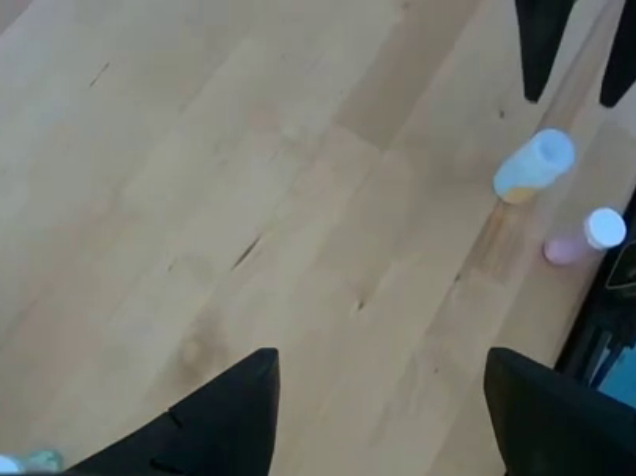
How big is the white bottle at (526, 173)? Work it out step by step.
Actual size: about 6.4 cm
Endpoints: (499, 197), (568, 138)
Size in pixels = sqrt((568 - 499)^2 + (197 - 138)^2) = 91 px
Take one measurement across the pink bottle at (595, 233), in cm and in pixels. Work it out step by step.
Actual size: about 6.0 cm
Endpoints: (546, 258), (623, 219)
Size in pixels = sqrt((623 - 546)^2 + (258 - 219)^2) = 86 px
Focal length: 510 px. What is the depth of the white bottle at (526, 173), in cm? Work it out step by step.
Depth = focal length * actual size / size in pixels = 510 * 6.4 / 91 = 35.9 cm
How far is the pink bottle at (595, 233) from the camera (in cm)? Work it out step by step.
Depth = focal length * actual size / size in pixels = 510 * 6.0 / 86 = 35.6 cm
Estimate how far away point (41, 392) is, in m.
0.318
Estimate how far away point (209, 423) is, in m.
0.071
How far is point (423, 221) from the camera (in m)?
0.381
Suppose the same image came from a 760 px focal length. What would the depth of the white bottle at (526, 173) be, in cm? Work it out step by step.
Depth = focal length * actual size / size in pixels = 760 * 6.4 / 91 = 53.5 cm
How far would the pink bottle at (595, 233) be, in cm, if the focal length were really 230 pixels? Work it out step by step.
Depth = focal length * actual size / size in pixels = 230 * 6.0 / 86 = 16.0 cm
